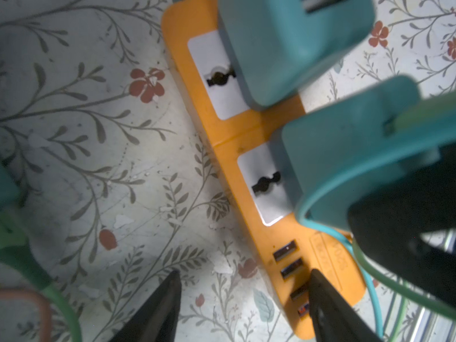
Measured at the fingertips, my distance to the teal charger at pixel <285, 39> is 3.7 inches.
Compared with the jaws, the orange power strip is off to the right.
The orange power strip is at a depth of 3.6 inches.
